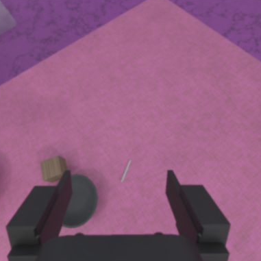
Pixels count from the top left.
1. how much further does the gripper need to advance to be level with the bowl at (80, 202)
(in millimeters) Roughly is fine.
Approx. 121 mm
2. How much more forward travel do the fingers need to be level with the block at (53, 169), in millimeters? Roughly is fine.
Approx. 139 mm
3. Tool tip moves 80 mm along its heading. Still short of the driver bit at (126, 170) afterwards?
Yes
